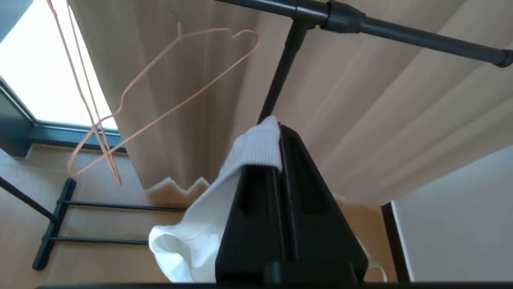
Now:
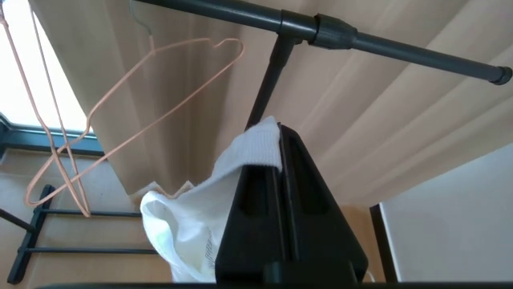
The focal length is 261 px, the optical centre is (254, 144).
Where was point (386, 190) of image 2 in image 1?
[397, 189]
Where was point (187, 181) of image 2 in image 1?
[201, 178]
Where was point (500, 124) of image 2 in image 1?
[511, 119]
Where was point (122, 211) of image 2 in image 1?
[138, 204]
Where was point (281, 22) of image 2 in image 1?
[296, 8]
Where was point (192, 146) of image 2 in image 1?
[207, 141]
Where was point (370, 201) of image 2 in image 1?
[380, 200]
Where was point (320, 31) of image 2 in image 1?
[331, 15]
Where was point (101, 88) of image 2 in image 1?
[124, 82]
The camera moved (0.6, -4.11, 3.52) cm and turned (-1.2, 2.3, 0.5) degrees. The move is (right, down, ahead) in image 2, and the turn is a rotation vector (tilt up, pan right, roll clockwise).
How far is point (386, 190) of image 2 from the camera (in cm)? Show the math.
Same point in image 1: (397, 189)
Lens distortion: small
With the camera's turn undone = (397, 189) rotated by (1.2, -2.3, -0.5) degrees = (384, 181)
Disparity in y = 181 - 190 = -9 px, too small to triangulate
Estimated depth ≈ 136.4 cm
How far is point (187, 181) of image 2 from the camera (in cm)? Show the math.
Same point in image 1: (201, 178)
Lens distortion: small
With the camera's turn undone = (201, 178) rotated by (1.2, -2.3, -0.5) degrees = (190, 173)
Disparity in y = 173 - 181 = -8 px, too small to triangulate
Estimated depth ≈ 136.6 cm
